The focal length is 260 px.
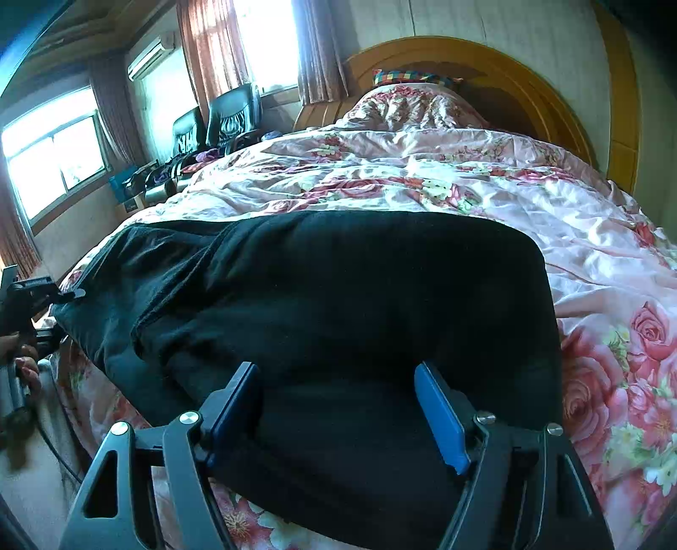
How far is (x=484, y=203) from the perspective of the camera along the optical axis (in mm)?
300

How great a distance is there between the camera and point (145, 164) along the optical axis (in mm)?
2423

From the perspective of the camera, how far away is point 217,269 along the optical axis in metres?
0.17

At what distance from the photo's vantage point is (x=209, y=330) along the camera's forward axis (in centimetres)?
15.5

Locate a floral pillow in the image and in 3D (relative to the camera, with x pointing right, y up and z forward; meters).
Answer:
(415,110), at (0.391, 0.911, 1.007)

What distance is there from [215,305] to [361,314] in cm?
10.1

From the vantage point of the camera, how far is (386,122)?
1.03 meters

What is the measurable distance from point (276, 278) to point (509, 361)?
0.475 ft

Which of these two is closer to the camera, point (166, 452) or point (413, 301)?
point (166, 452)

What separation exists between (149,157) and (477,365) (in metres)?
3.81

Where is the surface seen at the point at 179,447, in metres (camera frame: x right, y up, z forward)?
(-0.045, -0.044, 0.055)

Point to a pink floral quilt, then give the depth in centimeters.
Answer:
(423, 186), 36.5 centimeters

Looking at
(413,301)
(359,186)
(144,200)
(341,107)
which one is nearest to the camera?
(413,301)

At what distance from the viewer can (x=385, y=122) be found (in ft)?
3.37

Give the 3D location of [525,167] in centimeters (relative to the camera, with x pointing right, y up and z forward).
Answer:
(43.9, 29.4, 42.9)

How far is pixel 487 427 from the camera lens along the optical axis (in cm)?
6.4

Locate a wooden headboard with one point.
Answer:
(486,76)

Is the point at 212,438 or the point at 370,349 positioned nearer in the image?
the point at 212,438

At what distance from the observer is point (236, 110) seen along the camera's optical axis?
164.4 cm

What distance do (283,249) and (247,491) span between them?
141mm
